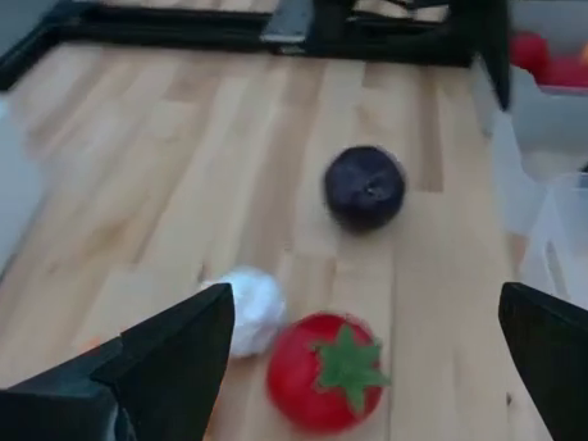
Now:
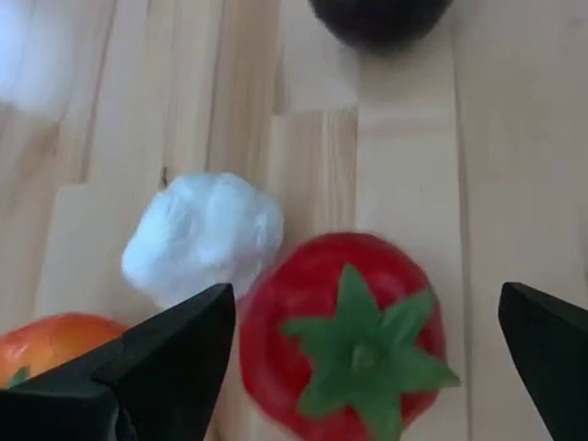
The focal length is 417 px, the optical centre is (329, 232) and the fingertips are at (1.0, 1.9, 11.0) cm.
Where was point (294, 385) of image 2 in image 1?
[311, 374]
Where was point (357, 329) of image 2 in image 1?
[345, 353]
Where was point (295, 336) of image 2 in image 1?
[314, 350]
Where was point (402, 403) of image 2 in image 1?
[366, 392]
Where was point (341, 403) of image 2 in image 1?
[337, 383]
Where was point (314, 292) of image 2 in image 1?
[323, 333]
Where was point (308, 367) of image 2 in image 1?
[319, 366]
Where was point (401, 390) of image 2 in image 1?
[366, 384]
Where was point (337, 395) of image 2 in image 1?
[334, 381]
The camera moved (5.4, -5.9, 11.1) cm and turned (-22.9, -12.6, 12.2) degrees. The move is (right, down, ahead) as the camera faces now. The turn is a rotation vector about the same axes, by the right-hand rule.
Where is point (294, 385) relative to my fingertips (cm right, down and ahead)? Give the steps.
In image 1: (311, 374)
Lens distortion: small
Without the rotation = (311, 374) rotated by (22.9, 12.6, -12.2) degrees = (415, 195)
Parallax in y = 195 - 385 = -190 px
Pixels from centre = 195 - 232 = -37 px
Depth = (focal length * move down - pixels from centre * move ahead) / parallax = (417 * (-5.9) - (-37) * 11.1) / (-190) = (-2460.3 - (-410.7)) / (-190) = -2049.6 / (-190) = 10.8 cm
Right of the camera = (x - centre x) * depth / focal length = (294 - 329) * 10.8 / 417 = -0.9 cm
Down from the camera = (y - centre y) * depth / focal length = (385 - 232) * 10.8 / 417 = 4.0 cm
From the fingertips = (right, down, depth) - fingertips = (-0.9, 4.0, 10.8) - (1.0, 1.9, 11.0) = (-1.9, 2.1, -0.2) cm
Would closing now pinch that exact spot? no
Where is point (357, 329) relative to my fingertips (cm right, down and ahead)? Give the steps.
In image 1: (345, 353)
Lens distortion: small
Without the rotation = (345, 353) rotated by (22.9, 12.6, -12.2) degrees = (445, 169)
Parallax in y = 169 - 329 = -160 px
Pixels from centre = 169 - 232 = -63 px
Depth = (focal length * move down - pixels from centre * move ahead) / parallax = (417 * (-5.9) - (-63) * 11.1) / (-160) = (-2460.3 - (-699.3)) / (-160) = -1761 / (-160) = 11.0 cm
Right of the camera = (x - centre x) * depth / focal length = (357 - 329) * 11.0 / 417 = 0.7 cm
Down from the camera = (y - centre y) * depth / focal length = (329 - 232) * 11.0 / 417 = 2.6 cm
From the fingertips = (right, down, depth) - fingertips = (0.7, 2.6, 11.0) - (1.0, 1.9, 11.0) = (-0.3, 0.7, 0.0) cm
Would closing now pinch that exact spot? yes
